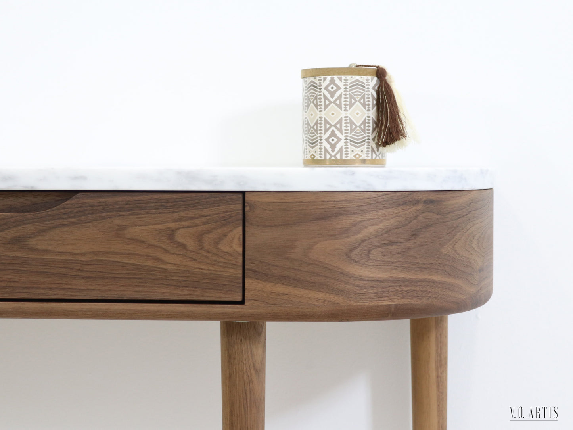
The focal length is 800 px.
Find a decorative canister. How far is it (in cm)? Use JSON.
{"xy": [350, 116], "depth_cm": 85.4}
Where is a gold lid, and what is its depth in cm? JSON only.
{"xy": [338, 71], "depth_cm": 85.5}
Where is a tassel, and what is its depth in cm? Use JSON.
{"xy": [388, 113], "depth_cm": 84.7}
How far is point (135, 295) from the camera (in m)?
0.76
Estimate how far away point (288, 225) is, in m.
0.74
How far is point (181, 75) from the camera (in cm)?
107.0
